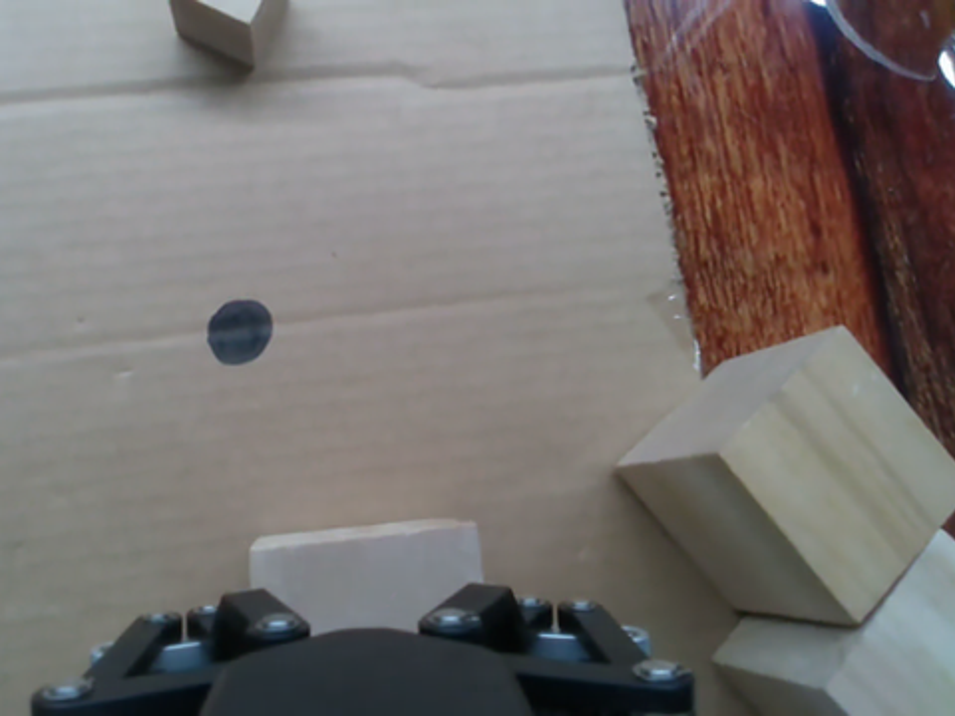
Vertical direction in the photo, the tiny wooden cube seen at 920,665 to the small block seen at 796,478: up.
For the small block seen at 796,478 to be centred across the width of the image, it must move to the left.
